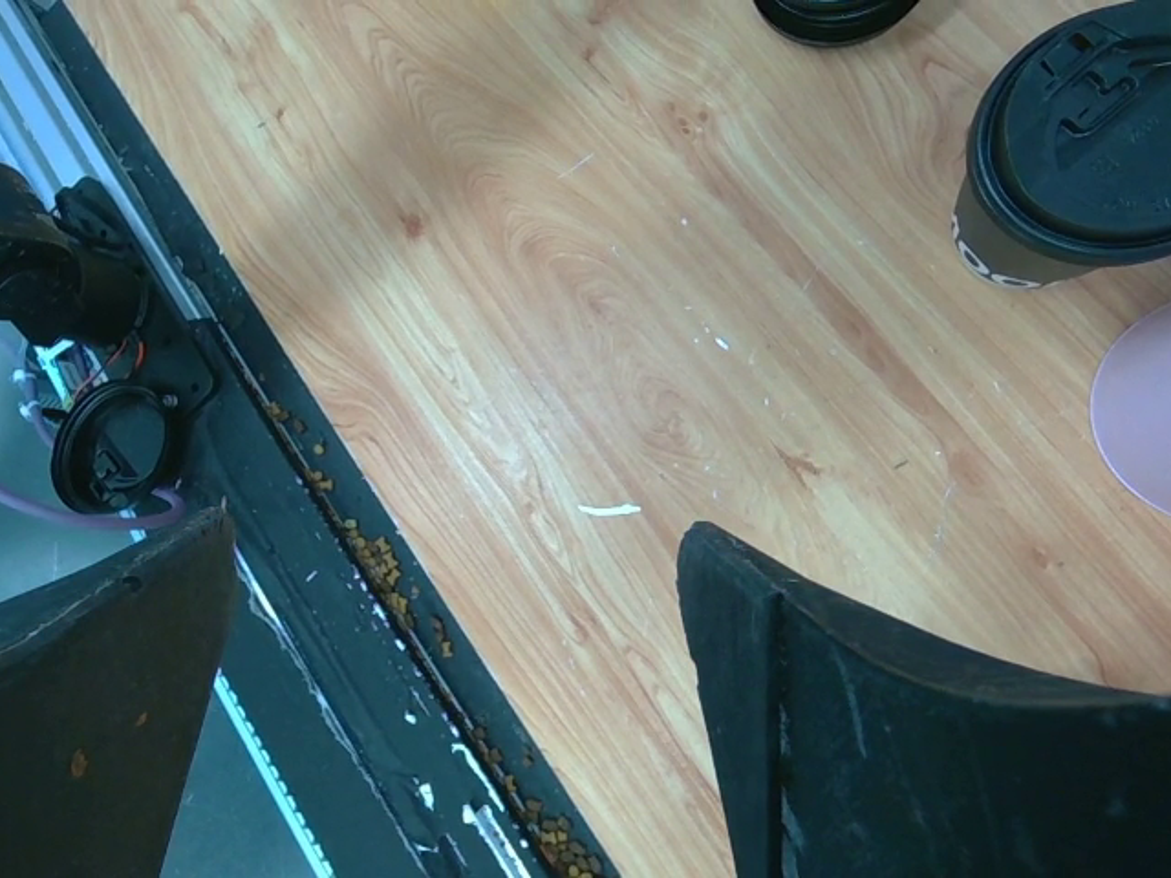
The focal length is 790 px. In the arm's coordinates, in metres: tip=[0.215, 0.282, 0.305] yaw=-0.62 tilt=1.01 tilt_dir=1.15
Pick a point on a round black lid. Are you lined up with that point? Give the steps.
Round black lid: pixel (1126, 127)
Going straight down, the gripper lands at: (649, 520)
Error right in the image: about 0.180 m
Error up in the image: about 0.131 m
Image right, in the arm's axes = (cos(yaw), sin(yaw)) = (cos(-0.62), sin(-0.62)) = (0.814, -0.581)
Image up, in the arm's axes = (-sin(yaw), cos(yaw)) = (0.581, 0.814)
Move = error right * image right + error up * image up = 0.180 * (0.814, -0.581) + 0.131 * (0.581, 0.814) = (0.223, 0.002) m
Goal = tip + move = (0.215, 0.282) + (0.223, 0.002) = (0.438, 0.284) m
Length of the move = sqrt(0.223^2 + 0.002^2) = 0.223 m
Lined up (within 0.02 m)? 0.223 >= 0.02, so no
